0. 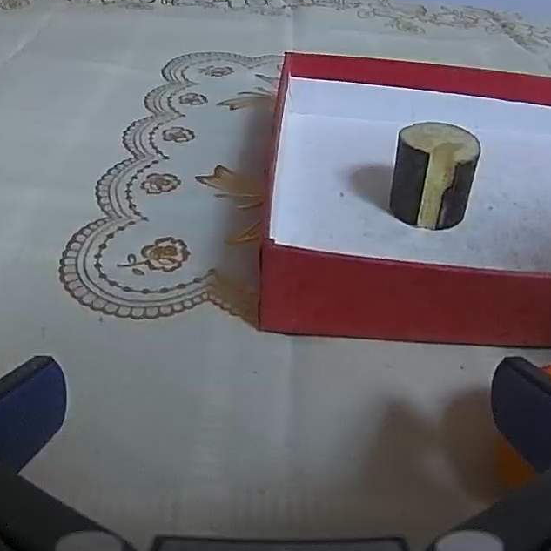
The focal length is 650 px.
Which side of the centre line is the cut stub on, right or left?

right

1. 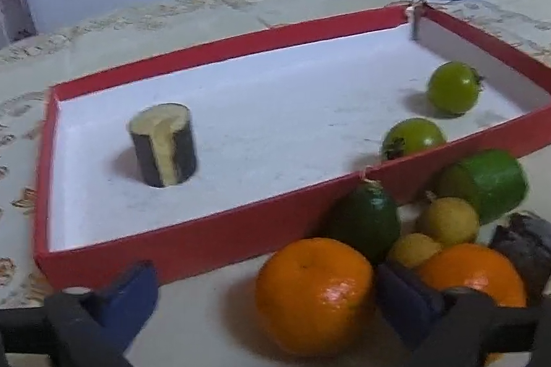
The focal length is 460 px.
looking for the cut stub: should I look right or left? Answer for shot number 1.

left

